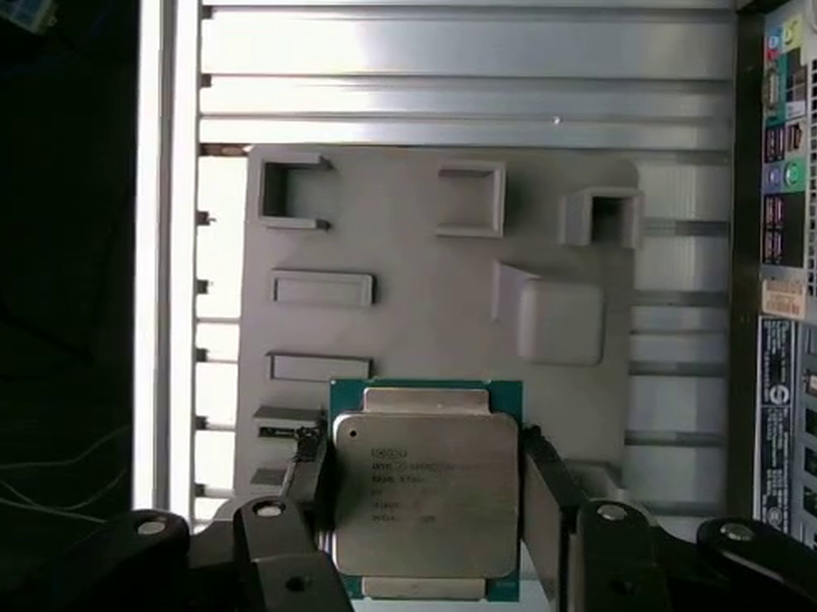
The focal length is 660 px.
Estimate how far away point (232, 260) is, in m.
0.38
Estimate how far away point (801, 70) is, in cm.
31.2
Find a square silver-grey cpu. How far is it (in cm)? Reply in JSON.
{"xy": [426, 504], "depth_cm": 14.8}
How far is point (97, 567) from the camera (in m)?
0.09
